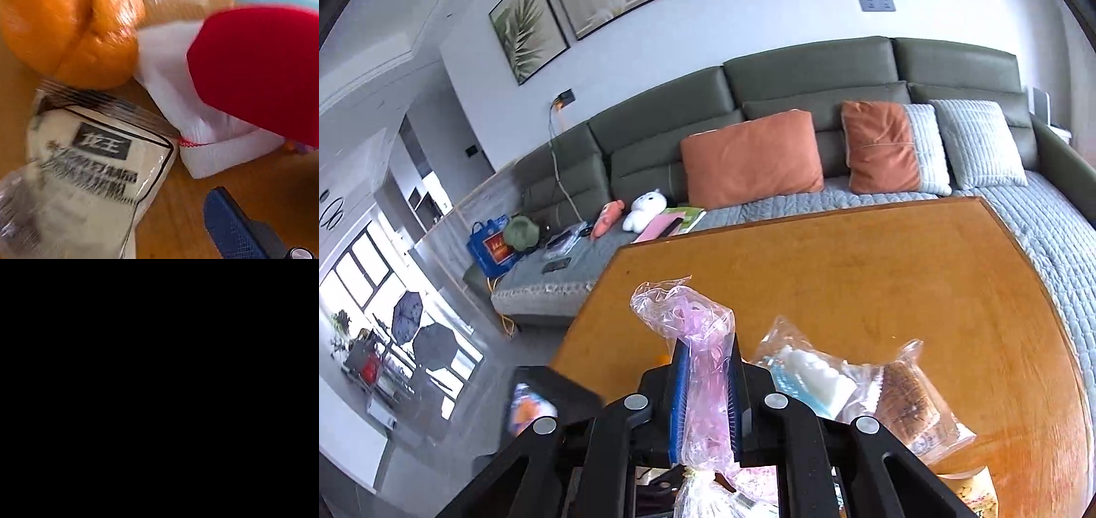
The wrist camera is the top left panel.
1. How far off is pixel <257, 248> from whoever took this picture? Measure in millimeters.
Depth: 82 millimeters.
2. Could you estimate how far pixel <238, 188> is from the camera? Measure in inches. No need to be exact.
I'd estimate 7 inches.
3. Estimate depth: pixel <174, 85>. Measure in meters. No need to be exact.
About 0.15 meters from the camera.
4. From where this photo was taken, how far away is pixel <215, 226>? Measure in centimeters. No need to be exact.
About 11 centimeters from the camera.
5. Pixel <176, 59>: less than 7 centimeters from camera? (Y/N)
N
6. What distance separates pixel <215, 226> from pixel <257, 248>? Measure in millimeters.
30 millimeters or so.
